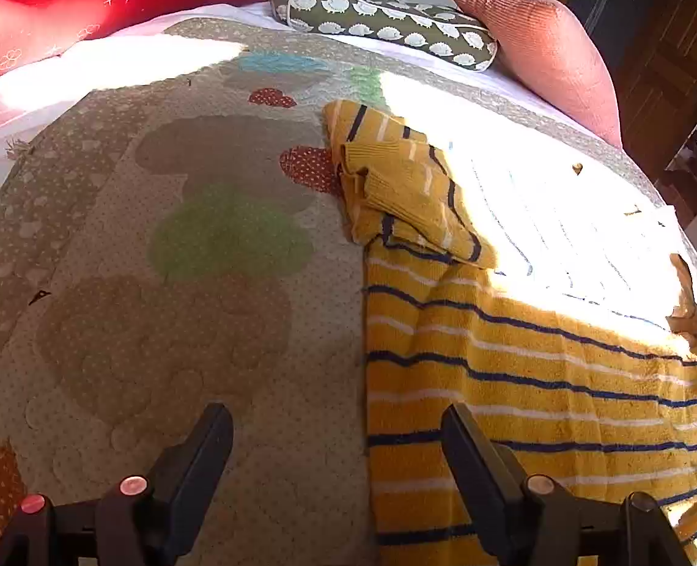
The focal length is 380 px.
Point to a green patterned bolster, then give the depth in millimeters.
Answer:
(383, 16), 517 millimeters

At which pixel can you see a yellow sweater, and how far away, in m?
[537, 365], 0.200 m

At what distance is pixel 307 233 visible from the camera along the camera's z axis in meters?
0.232

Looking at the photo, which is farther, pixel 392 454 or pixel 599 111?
pixel 599 111

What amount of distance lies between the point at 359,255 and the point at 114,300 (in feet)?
0.469

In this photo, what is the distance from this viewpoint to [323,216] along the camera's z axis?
24.6 cm

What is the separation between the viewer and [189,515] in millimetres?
68

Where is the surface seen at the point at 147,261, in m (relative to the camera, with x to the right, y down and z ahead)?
(-0.111, -0.014, 0.189)

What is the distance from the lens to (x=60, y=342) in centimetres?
13.8

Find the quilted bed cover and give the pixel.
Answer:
[145, 280]

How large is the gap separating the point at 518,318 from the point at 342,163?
0.503 feet

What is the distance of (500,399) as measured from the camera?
0.178m

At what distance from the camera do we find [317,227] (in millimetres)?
237

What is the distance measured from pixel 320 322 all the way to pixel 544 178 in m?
0.308

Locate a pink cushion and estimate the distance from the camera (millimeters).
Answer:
(537,40), 453 millimeters

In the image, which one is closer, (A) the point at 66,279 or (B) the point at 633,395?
(A) the point at 66,279

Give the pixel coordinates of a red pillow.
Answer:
[34,4]

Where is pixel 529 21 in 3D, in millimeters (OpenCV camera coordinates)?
(281, -411, 429)

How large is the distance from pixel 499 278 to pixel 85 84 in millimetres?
451

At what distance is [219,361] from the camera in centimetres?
16.1

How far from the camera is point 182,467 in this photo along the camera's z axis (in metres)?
0.075

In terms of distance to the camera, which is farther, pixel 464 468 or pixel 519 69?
pixel 519 69
